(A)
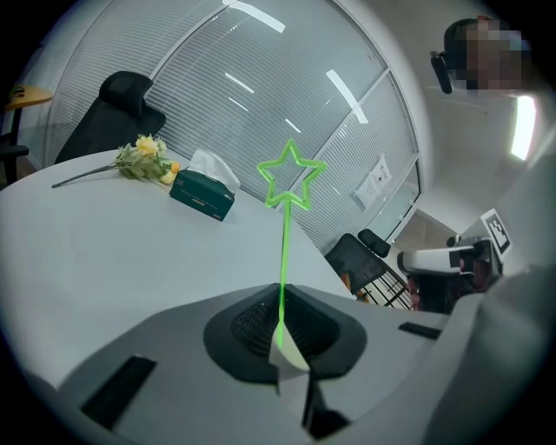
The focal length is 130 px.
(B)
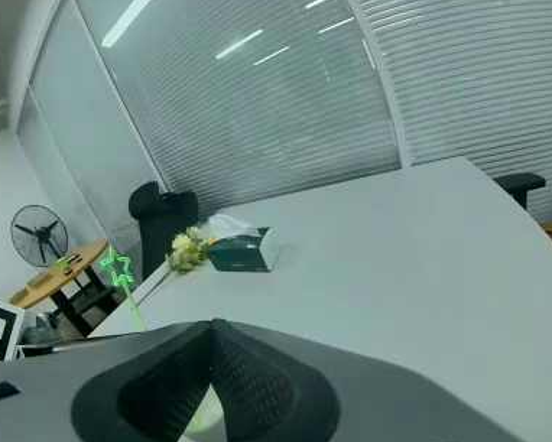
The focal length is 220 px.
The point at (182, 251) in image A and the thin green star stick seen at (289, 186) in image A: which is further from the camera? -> That would be the thin green star stick seen at (289, 186) in image A.
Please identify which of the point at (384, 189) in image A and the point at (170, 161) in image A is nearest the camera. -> The point at (170, 161) in image A, I think.
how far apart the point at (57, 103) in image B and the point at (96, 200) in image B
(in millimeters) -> About 844 mm.
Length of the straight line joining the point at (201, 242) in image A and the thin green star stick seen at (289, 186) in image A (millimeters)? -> Roughly 718 mm.
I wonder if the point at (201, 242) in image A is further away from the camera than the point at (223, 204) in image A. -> no
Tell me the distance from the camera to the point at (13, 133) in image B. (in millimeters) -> 1319 mm from the camera.
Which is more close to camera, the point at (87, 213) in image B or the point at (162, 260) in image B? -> the point at (162, 260) in image B
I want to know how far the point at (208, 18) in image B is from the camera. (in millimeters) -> Roughly 601 mm from the viewpoint.
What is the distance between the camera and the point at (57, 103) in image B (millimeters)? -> I'd estimate 955 mm.
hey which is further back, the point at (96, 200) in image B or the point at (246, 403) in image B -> The more distant is the point at (96, 200) in image B.
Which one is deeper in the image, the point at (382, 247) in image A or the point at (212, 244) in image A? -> The point at (382, 247) in image A, it's more distant.
